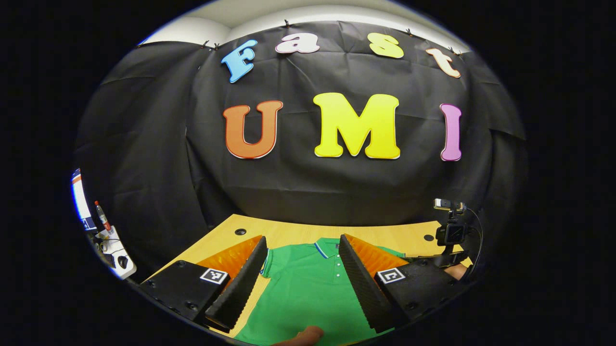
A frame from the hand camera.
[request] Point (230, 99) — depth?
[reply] 64.4 cm
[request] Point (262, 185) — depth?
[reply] 67.3 cm
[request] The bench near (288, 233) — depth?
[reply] 59.9 cm
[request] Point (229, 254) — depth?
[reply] 10.0 cm
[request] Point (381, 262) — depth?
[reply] 8.9 cm
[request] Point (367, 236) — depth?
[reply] 54.0 cm
